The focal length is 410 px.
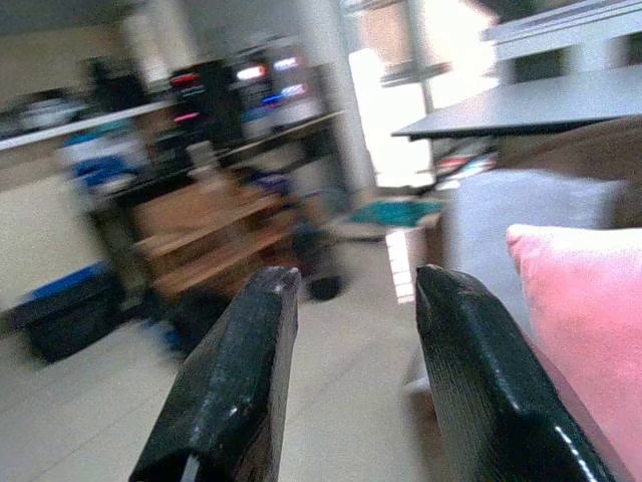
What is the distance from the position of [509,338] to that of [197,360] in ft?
0.167

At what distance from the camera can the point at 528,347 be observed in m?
0.065

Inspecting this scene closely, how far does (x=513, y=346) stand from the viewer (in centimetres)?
6.5

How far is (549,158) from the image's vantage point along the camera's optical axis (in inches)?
33.05

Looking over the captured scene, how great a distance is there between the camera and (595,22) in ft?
4.140

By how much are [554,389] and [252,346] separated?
0.045 meters

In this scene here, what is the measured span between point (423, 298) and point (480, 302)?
0.021m

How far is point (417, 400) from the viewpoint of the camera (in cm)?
74.9

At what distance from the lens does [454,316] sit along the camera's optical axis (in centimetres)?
7.6

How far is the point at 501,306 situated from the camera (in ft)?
0.242

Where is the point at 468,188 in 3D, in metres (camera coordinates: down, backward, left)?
(-0.098, -0.755, -0.265)

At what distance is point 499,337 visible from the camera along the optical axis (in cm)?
6.7

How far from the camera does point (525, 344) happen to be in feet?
0.213

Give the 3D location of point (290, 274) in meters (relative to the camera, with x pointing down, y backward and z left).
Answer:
(0.007, -0.087, 0.007)

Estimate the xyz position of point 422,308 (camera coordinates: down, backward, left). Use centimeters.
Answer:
(1.5, -9.4, -2.2)
